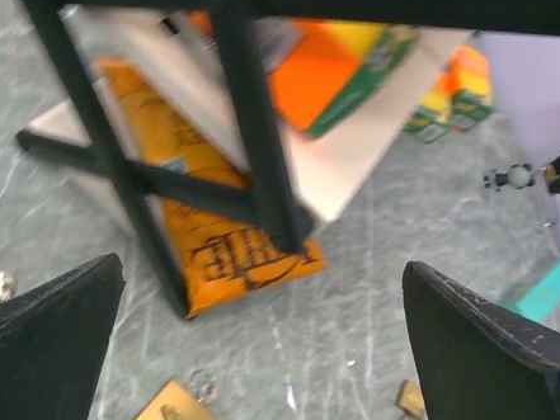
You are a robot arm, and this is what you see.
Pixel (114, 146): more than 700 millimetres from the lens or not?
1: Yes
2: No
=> 2
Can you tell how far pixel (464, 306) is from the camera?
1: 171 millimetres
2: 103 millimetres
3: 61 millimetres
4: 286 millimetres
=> 2
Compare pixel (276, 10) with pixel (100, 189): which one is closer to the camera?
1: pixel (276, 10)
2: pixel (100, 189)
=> 1
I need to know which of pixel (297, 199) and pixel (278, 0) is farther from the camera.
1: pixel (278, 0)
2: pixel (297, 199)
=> 2
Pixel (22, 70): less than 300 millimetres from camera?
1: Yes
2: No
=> 2
